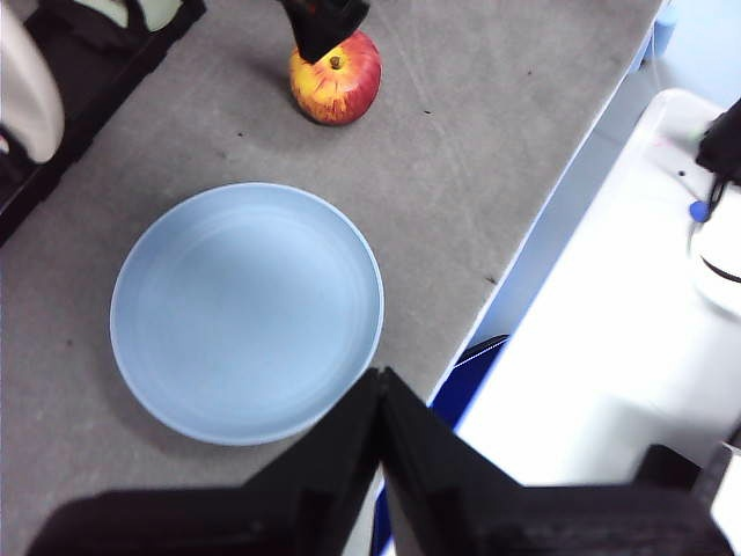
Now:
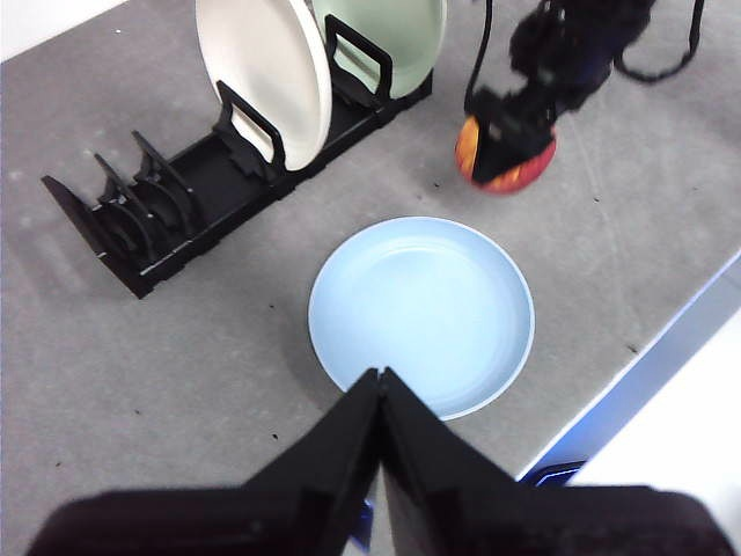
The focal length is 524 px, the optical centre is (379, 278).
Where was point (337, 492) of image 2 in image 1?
on the gripper
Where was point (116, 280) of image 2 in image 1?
out of view
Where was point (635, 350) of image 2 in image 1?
[493, 280]
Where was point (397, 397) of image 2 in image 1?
on the gripper
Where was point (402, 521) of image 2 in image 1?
on the gripper
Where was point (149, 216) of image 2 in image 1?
out of view
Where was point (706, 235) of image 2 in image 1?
[549, 127]
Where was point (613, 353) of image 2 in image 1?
[472, 290]
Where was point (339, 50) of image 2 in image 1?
out of view
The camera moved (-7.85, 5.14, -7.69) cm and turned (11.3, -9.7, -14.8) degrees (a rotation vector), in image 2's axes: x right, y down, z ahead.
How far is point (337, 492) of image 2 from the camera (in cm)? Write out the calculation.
In image 1: it moves with the camera, so can't triangulate
Depth ~ 7.6 cm
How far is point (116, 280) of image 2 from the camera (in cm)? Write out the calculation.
In image 1: out of view, so can't triangulate
Depth ~ 52.8 cm
